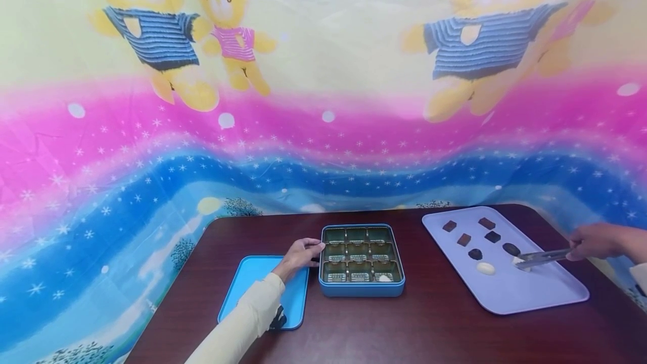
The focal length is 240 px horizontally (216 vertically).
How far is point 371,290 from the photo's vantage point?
0.512 meters

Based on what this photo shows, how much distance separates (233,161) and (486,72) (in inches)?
22.69

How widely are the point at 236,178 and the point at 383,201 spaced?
1.430 ft

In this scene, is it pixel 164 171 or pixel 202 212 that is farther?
pixel 202 212

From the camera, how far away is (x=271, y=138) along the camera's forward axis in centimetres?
61.2

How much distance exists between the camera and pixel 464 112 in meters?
0.474

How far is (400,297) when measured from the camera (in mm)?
519

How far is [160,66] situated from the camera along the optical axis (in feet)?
1.521

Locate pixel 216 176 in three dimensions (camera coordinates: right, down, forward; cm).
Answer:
(-30.1, -1.9, 69.4)

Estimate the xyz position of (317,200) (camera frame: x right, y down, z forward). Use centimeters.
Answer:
(-0.8, 6.4, 72.3)

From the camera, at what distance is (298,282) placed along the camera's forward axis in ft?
1.876

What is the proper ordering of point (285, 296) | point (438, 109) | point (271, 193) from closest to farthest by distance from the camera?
1. point (438, 109)
2. point (285, 296)
3. point (271, 193)

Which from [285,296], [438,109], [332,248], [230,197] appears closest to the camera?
[438,109]

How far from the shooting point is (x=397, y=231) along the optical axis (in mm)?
678

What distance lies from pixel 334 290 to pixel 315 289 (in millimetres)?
60

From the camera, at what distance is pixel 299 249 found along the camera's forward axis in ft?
1.750

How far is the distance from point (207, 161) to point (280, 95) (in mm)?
332

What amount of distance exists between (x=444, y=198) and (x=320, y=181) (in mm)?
396

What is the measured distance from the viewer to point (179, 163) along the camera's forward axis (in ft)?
2.186

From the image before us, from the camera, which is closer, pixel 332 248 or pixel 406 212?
pixel 332 248

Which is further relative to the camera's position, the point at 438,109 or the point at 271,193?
the point at 271,193

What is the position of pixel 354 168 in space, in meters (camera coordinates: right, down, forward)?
(0.086, -0.038, 0.595)

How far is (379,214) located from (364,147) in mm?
330
